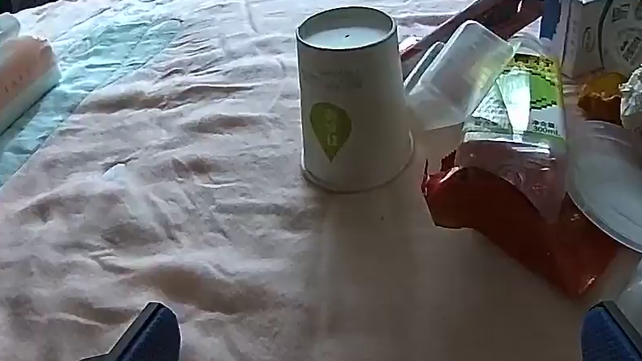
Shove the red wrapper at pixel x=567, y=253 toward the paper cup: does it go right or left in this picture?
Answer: Left
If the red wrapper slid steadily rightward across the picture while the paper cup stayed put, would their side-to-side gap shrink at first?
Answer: No
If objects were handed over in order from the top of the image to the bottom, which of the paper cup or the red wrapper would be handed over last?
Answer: The red wrapper
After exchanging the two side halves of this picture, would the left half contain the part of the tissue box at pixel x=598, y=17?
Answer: Yes
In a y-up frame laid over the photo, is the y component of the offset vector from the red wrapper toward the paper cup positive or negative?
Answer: Positive
